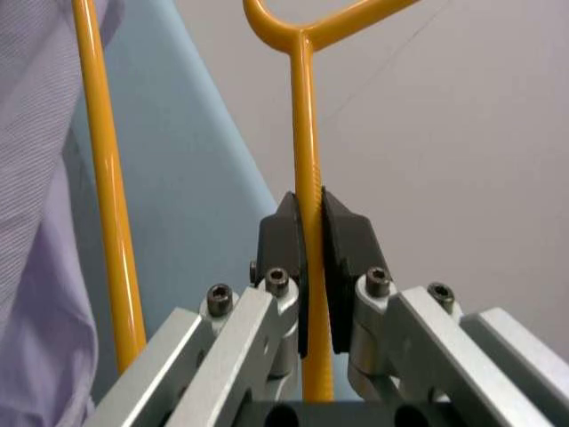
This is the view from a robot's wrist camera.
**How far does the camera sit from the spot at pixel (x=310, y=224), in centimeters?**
12.8 cm.

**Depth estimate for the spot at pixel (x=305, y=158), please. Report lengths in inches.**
5.2 in.

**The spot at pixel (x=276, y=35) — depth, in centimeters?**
15.3 cm.

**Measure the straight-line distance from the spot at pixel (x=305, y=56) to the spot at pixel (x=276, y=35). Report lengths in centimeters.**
2.0 cm.

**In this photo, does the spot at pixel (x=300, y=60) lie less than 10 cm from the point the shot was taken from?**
No.

